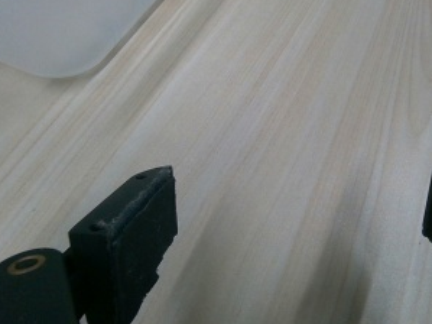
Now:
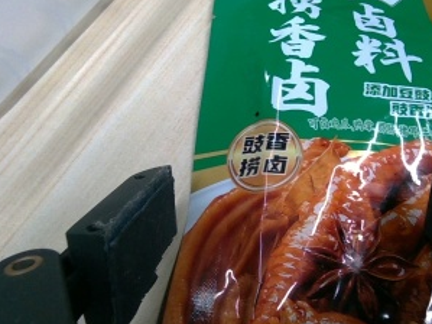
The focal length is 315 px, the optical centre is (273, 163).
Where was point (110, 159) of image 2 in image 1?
[181, 101]
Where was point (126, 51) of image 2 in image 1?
[185, 27]
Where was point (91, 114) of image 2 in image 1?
[164, 71]
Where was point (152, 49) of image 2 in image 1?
[205, 26]
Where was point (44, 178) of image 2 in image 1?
[134, 113]
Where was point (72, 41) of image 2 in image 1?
[145, 19]
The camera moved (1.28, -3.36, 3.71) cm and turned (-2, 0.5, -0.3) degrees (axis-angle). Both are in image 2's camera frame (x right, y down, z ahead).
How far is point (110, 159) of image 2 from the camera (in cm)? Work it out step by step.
Same point in image 1: (181, 101)
Lens distortion: small
Without the rotation = (181, 101) rotated by (2, -0.5, 0.3) degrees = (178, 89)
Disparity in y = 89 - 159 = -70 px
Pixels from centre = 89 - 163 = -74 px
Depth = (focal length × move down - pixels from centre × move ahead) / disparity = (315 × (-3.36) - (-74) × 3.71) / (-70) = (-1058.4 - (-274.54)) / (-70) = -783.86 / (-70) = 11.2 cm
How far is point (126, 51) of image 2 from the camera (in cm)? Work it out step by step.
Same point in image 1: (185, 27)
Lens distortion: small
Without the rotation = (185, 27) rotated by (2, -0.5, 0.3) degrees = (181, 13)
Disparity in x = 181 - 126 = 55 px
Pixels from centre = 181 - 273 = -92 px
Depth = (focal length × move right - pixels from centre × move ahead) / disparity = (315 × 1.28 - (-92) × 3.71) / 55 = (403.2 - (-341.32)) / 55 = 744.52 / 55 = 13.5 cm
